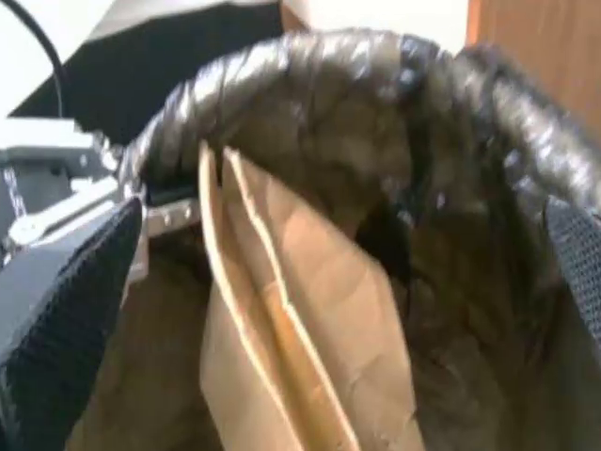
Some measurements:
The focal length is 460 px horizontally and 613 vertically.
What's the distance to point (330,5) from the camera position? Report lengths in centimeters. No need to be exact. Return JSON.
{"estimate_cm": 56}
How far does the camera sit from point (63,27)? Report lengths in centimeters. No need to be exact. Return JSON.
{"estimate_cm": 52}
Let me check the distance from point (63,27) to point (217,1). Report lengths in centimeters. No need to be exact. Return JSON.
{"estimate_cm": 21}
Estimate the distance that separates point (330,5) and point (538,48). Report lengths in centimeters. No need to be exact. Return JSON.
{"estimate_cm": 25}
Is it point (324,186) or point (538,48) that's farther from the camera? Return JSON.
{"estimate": "point (538,48)"}
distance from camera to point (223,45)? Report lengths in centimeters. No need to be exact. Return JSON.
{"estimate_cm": 71}
